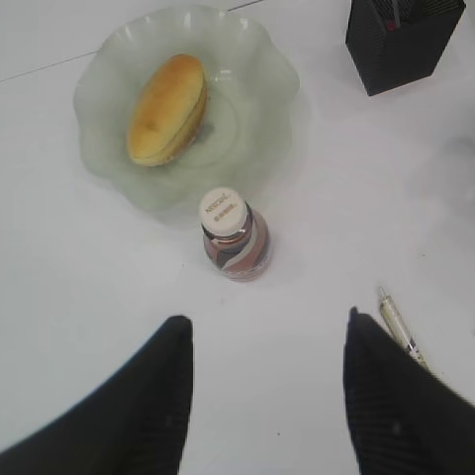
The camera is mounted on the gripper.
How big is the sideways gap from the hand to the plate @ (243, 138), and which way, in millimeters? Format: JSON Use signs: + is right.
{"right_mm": -23}

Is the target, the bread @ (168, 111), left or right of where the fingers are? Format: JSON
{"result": "left"}

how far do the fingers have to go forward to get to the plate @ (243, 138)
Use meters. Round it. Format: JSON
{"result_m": 0.41}

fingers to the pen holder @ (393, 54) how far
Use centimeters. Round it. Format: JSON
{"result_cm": 40}

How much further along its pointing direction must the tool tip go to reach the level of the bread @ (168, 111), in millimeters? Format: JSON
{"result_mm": 362}

